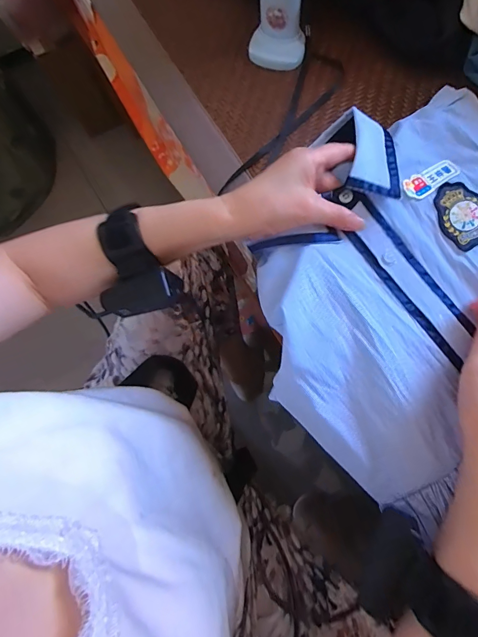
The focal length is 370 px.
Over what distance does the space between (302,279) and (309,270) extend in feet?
0.039

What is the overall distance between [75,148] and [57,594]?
118.1 cm

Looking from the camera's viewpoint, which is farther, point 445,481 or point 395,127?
point 395,127

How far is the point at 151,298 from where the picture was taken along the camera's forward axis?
34.2 centimetres

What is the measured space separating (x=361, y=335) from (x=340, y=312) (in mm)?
27

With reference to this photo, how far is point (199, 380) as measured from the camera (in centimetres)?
56.0

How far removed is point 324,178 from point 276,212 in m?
0.067

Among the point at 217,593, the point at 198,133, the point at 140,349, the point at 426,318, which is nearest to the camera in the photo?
the point at 217,593

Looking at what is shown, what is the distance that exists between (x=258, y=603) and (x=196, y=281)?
398 mm

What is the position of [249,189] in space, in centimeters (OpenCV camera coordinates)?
(1.3, -11.1, 30.9)

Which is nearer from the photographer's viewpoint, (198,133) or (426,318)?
(426,318)

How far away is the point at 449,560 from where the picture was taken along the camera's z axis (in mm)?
249

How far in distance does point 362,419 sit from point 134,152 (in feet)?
3.537

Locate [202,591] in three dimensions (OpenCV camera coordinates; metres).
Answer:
(-0.020, 0.180, 0.266)

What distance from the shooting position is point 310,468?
3.808ft

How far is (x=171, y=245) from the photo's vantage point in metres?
0.343

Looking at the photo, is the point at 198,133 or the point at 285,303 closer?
the point at 285,303

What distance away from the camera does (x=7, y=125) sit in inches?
35.39

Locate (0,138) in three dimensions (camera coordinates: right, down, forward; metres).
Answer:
(-0.514, -0.407, 0.888)

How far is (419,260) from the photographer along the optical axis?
1.076 feet

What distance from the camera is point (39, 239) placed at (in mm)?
350

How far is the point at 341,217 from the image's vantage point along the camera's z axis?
0.322m

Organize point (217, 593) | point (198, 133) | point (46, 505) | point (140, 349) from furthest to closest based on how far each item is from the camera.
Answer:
1. point (140, 349)
2. point (198, 133)
3. point (217, 593)
4. point (46, 505)
